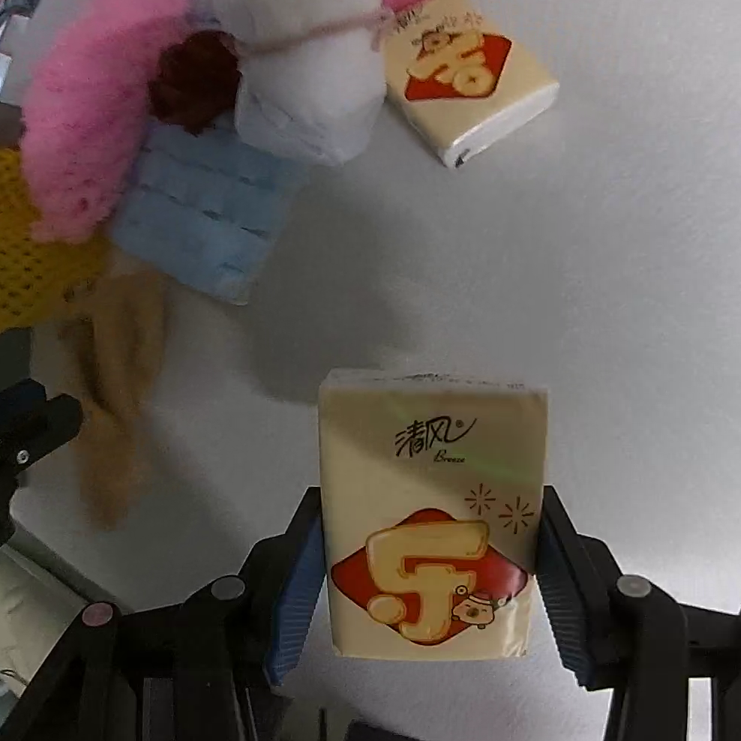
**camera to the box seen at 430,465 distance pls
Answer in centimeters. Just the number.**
10.1

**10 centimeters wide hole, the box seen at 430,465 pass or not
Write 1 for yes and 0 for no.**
1

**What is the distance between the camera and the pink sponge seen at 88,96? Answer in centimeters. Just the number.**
14.3

